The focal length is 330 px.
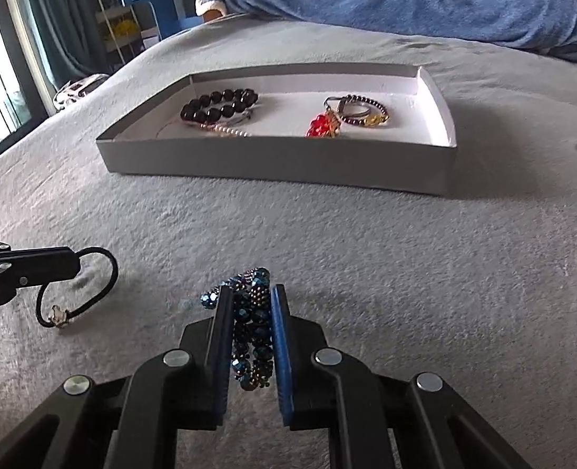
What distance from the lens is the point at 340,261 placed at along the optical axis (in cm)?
17.2

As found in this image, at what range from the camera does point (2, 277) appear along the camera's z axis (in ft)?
0.371

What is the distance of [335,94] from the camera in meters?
0.343

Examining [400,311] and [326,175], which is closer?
[400,311]

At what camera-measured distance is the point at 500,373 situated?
11.2 cm

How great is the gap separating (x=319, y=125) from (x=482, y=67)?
1.398 ft

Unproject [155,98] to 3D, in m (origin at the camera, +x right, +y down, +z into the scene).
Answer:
(-0.149, -0.156, 0.324)

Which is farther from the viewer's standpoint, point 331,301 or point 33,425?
point 331,301

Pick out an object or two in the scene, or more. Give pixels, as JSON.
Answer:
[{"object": "faceted blue bead bracelet", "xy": [251, 321]}]

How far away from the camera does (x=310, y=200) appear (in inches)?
8.33

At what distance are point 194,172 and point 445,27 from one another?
858 mm

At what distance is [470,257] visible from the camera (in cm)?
16.2

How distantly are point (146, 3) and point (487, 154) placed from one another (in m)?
2.288

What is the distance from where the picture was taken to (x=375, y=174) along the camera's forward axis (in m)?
0.203

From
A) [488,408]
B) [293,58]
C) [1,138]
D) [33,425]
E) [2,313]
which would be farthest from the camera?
[1,138]

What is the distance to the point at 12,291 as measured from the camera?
0.386 feet

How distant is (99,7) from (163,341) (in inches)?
92.77

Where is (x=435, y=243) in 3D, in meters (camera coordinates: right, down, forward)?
(0.085, 0.006, 0.173)
